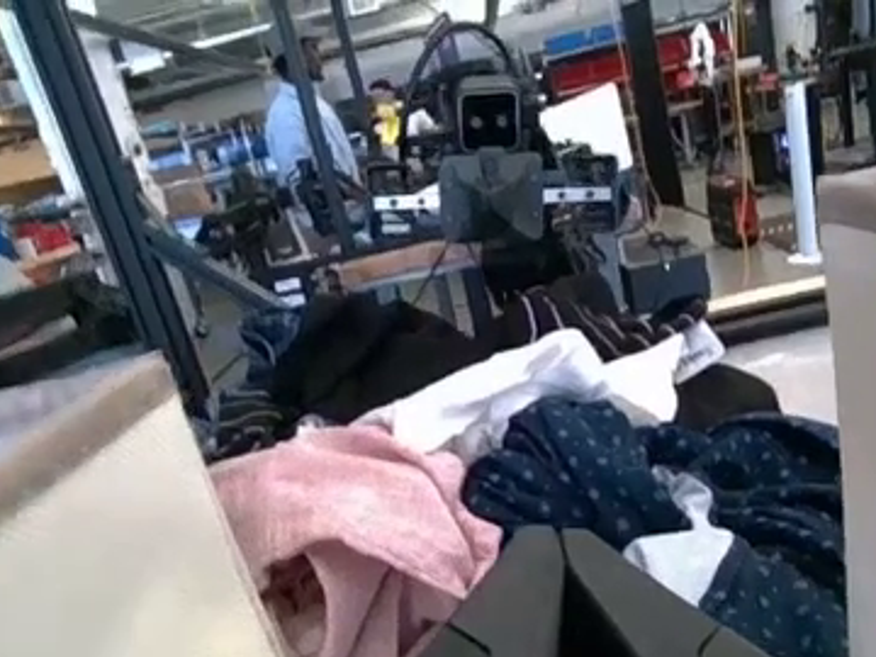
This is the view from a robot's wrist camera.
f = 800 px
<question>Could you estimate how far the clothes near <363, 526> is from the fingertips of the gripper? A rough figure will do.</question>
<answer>My estimate: 200 millimetres.</answer>
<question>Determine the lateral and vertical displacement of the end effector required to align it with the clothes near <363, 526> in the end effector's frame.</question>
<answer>It's 55 millimetres to the left and 82 millimetres down in the gripper's frame.</answer>
